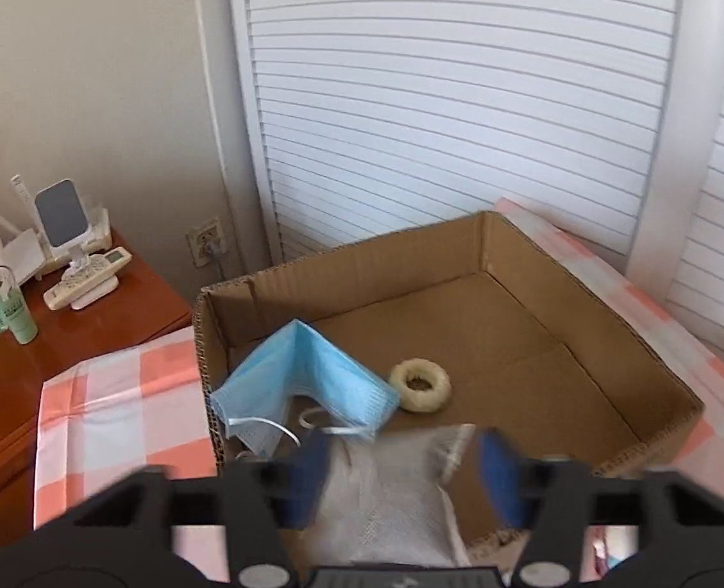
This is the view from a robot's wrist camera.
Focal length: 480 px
Query: What's the depth of the point at (149, 436) in this frame?
[A] 15 cm [B] 3 cm [C] 7 cm [D] 32 cm
Result: D
Query: the depth at the point at (568, 513)?
[A] 7 cm [B] 2 cm [C] 14 cm [D] 4 cm
Result: A
Query: Estimate the camera's range to the point at (115, 115).
[A] 74 cm [B] 340 cm [C] 34 cm [D] 158 cm
Result: A
Query: How far is the point at (238, 181) from me, looking through this camera?
[A] 200 cm [B] 97 cm
Result: B
